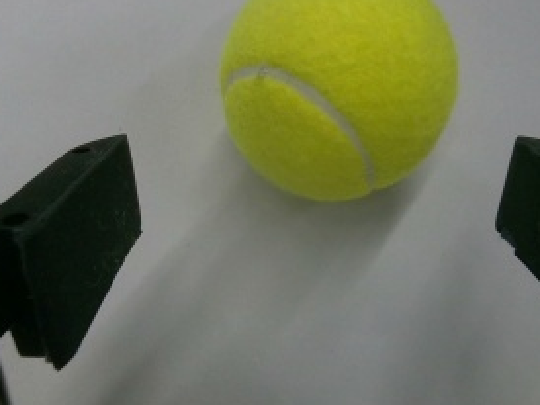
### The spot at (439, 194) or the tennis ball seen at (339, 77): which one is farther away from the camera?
The spot at (439, 194).

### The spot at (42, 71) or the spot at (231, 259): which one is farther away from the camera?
The spot at (42, 71).

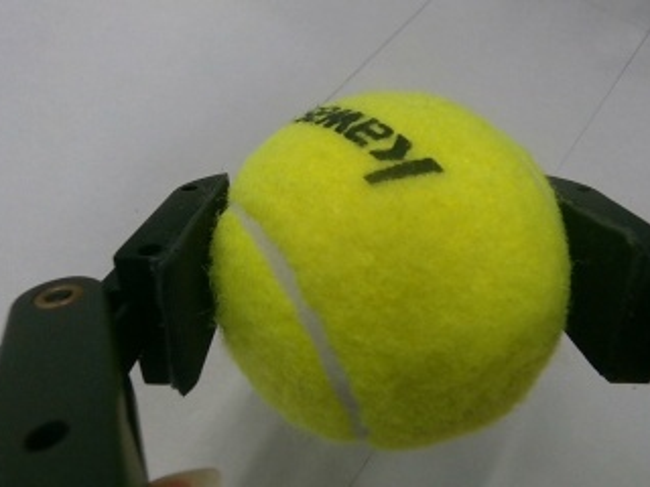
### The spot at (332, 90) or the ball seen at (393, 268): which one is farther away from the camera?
The spot at (332, 90).

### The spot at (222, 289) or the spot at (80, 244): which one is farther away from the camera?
The spot at (80, 244).

